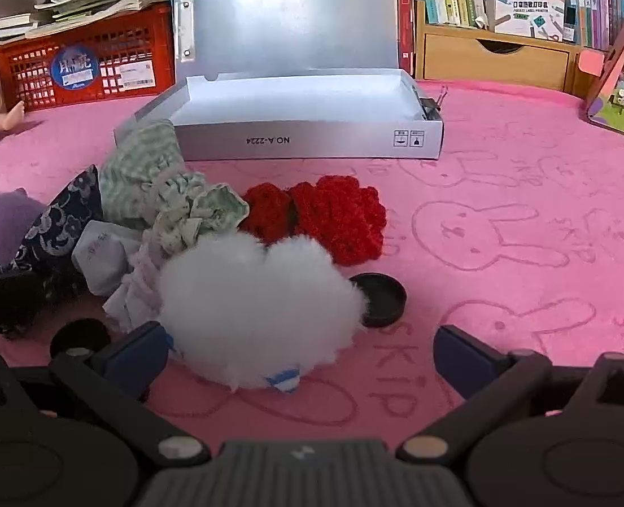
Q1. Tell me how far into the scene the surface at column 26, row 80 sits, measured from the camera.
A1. about 594mm

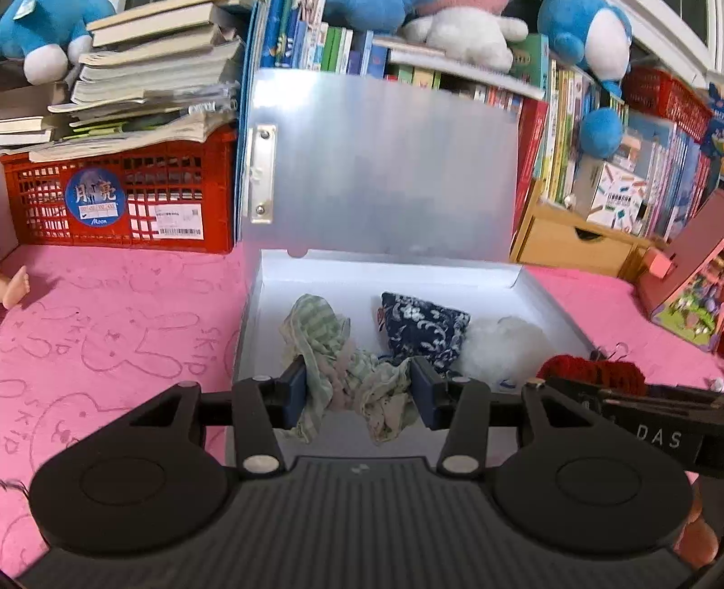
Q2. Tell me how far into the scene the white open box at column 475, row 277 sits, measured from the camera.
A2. about 367mm

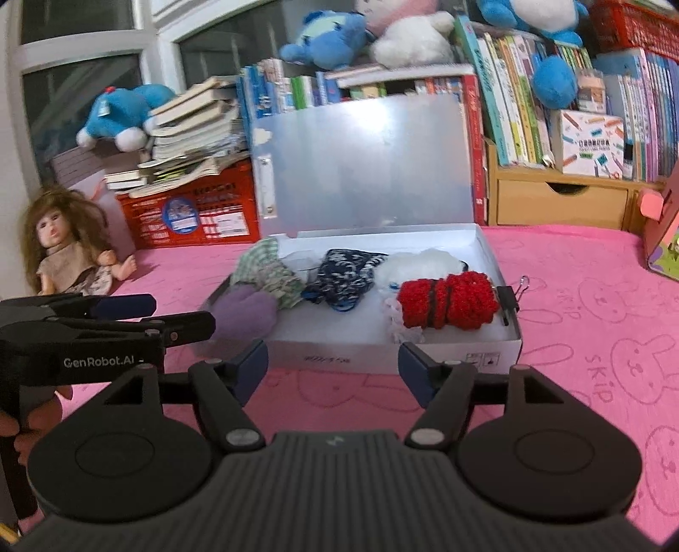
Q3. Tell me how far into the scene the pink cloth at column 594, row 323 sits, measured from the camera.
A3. about 233mm

